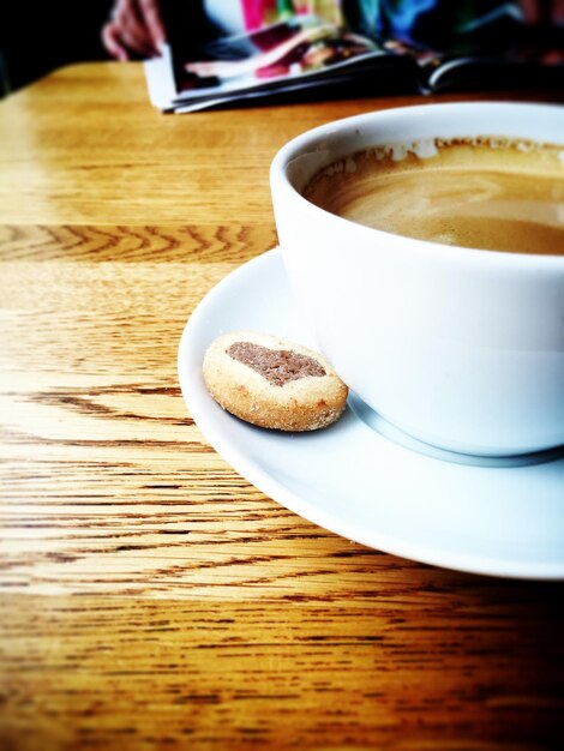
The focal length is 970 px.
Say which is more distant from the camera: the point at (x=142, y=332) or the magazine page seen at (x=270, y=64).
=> The magazine page seen at (x=270, y=64), I'd say.
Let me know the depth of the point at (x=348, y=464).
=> Estimated at 0.387 metres.
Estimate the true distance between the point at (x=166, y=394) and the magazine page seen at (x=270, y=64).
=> Estimated: 0.451 metres.
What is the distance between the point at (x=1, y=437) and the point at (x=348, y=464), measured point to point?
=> The distance is about 0.144 metres.
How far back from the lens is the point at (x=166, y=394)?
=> I'd say 0.428 metres.
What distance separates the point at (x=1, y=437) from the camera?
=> 0.405 metres, roughly.
